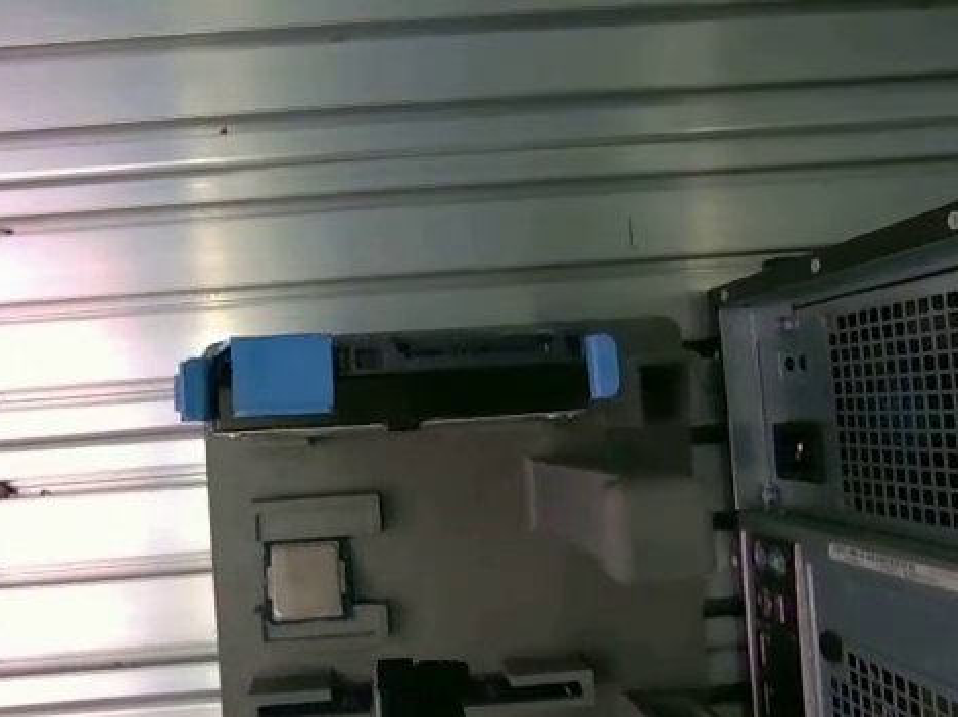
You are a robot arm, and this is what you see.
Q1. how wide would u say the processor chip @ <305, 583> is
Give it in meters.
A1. The processor chip @ <305, 583>: about 0.034 m.

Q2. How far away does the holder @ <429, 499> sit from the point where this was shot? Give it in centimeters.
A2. Depth: 36.1 cm.

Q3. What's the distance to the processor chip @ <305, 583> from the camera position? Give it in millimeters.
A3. About 350 mm.

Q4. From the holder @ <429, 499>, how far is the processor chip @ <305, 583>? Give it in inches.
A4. About 2.6 in, straight-line.

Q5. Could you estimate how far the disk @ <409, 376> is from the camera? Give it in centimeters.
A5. Looks like 21.6 cm.

